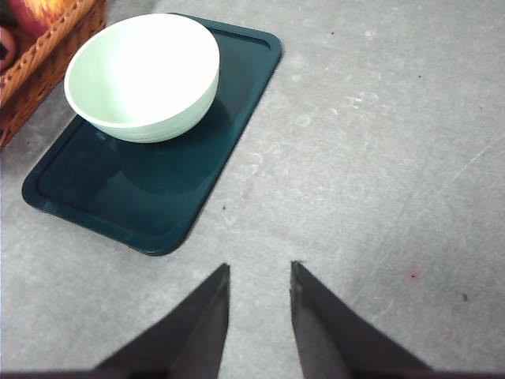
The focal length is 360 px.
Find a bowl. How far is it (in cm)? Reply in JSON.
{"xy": [140, 80], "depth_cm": 35.7}
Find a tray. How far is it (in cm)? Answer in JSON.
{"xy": [137, 193], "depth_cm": 31.4}
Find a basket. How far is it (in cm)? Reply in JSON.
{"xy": [39, 69], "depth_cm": 35.0}
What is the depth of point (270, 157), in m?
0.328
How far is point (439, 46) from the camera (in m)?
0.379
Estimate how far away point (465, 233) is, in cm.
28.2
